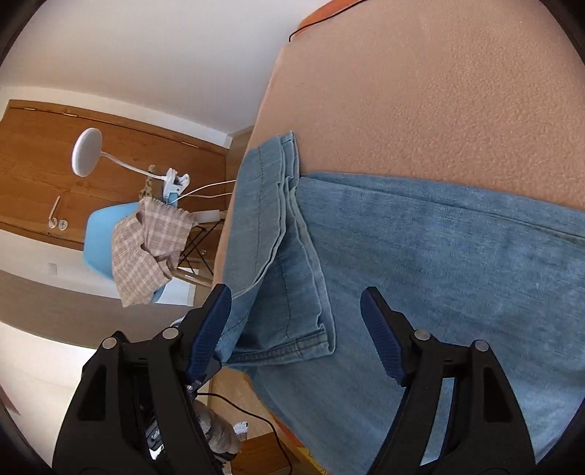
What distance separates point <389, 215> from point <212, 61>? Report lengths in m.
0.998 meters
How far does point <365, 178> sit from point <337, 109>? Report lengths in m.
0.084 meters
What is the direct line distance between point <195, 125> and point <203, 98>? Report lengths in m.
0.400 meters
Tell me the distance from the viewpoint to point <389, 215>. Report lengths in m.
0.133 meters
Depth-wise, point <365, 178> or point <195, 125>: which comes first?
point <365, 178>
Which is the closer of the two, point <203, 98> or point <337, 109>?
point <337, 109>
